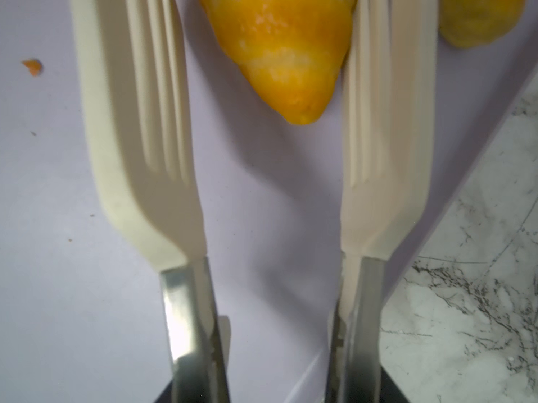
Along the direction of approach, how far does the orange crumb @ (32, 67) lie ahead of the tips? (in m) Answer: Roughly 0.042m.
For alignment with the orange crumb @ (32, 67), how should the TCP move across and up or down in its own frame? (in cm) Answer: Left: 9.2cm; up: 9.1cm.
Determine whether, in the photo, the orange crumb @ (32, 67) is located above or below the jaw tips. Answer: Above.
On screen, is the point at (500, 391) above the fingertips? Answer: No.
